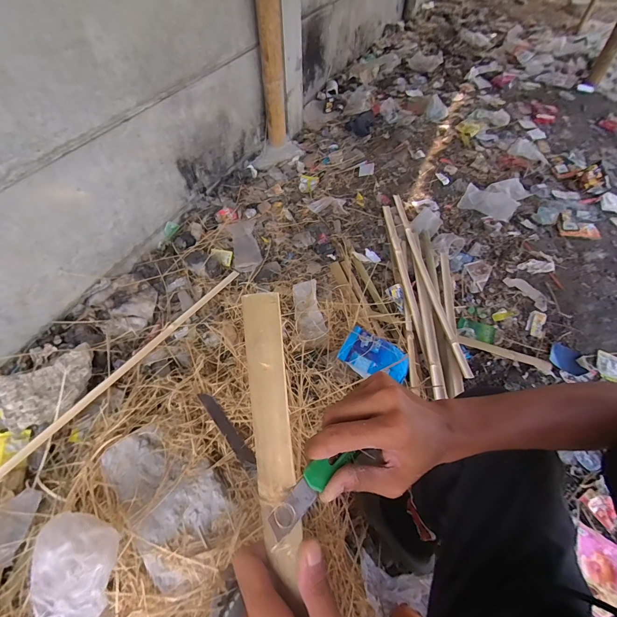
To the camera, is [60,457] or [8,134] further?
[60,457]

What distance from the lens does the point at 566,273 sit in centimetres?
110.6

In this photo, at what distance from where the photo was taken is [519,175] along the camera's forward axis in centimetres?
140.0

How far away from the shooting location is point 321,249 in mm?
1266

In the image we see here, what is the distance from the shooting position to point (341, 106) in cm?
185.0

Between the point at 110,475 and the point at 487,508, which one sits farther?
the point at 110,475

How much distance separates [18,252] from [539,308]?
154.9 cm

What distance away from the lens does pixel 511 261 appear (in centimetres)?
118.6

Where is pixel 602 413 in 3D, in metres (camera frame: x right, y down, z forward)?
(0.299, 0.107, 0.330)

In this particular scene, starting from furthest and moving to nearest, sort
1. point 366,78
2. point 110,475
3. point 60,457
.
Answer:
1. point 366,78
2. point 60,457
3. point 110,475

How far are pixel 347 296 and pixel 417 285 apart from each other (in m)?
0.26

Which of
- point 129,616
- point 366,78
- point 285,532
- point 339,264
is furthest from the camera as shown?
point 366,78

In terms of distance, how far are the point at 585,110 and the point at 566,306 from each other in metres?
1.37

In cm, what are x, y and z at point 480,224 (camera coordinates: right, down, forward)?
(68.9, -33.5, 129.5)

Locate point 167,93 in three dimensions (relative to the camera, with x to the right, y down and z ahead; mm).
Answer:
(-461, -704, 1062)

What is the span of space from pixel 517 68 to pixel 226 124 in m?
1.84

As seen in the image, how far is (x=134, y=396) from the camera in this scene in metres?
0.89

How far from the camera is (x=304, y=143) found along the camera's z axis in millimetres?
1699

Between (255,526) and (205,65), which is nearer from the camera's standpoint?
(255,526)

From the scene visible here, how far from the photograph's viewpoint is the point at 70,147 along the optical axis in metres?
0.87

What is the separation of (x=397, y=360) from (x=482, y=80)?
1914 mm

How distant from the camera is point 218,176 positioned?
143.7cm

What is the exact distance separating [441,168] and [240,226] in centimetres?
94.3
